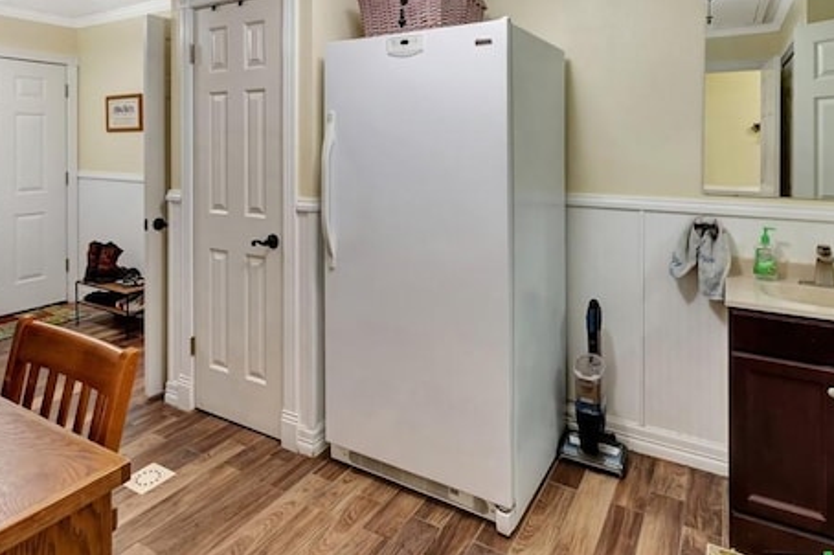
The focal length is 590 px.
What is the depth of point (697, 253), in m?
2.277
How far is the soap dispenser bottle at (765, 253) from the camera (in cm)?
217.6
